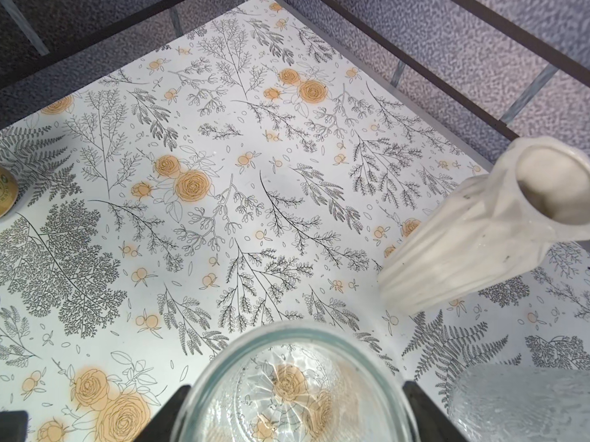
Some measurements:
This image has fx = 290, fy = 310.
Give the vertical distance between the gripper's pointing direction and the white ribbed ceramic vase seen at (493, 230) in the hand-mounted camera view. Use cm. Looking through the wrist camera, the vertical separation between the gripper's forward line and the white ribbed ceramic vase seen at (493, 230) is 2.3 centimetres up.
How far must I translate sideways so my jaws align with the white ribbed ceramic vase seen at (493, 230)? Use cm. Relative to the jaws, the side-to-side position of the white ribbed ceramic vase seen at (493, 230) is 10.3 centimetres to the right.
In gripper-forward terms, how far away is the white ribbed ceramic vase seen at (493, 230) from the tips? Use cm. Counting only the direction the gripper points, the white ribbed ceramic vase seen at (493, 230) is ahead of the jaw tips by 7.4 centimetres.
